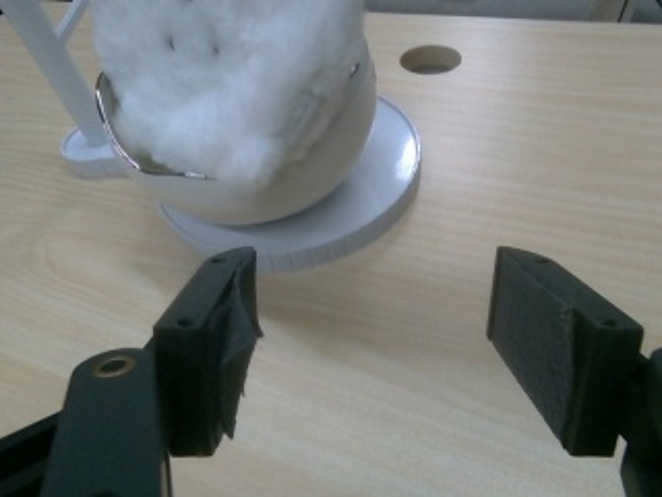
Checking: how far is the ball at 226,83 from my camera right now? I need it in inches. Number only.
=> 6.8
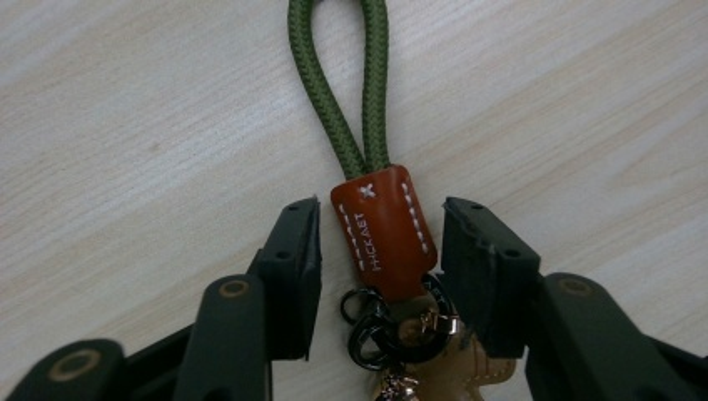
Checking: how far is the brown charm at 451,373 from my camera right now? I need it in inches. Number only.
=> 4.5
